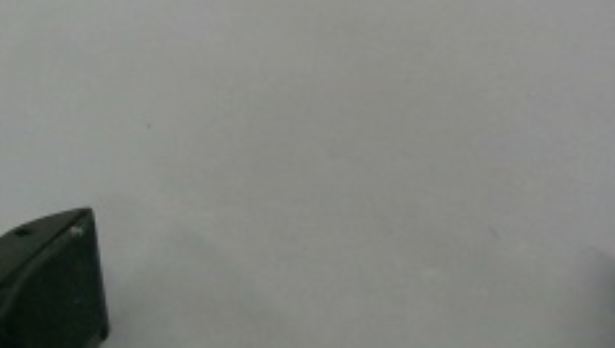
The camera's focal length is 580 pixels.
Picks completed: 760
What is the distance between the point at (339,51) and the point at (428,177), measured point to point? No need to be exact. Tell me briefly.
approx 4 centimetres

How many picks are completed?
760 picks have been completed.

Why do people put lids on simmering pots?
A lid traps heat and steam, so food cooks faster and less water boils away.

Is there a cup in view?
No, there's no cup.

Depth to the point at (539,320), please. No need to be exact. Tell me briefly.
Approximately 10 centimetres.

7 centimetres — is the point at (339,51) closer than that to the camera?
Nope

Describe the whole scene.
A plain, pale grey surface fills almost the entire view, with a few tiny specks and soft shadows on it. A dark, angular piece, probably a gripper finger, juts in at the lower left corner. Nothing else stands out on the surface.

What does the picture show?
It shows a mostly empty pale grey surface with a dark gripper part at the lower left edge.

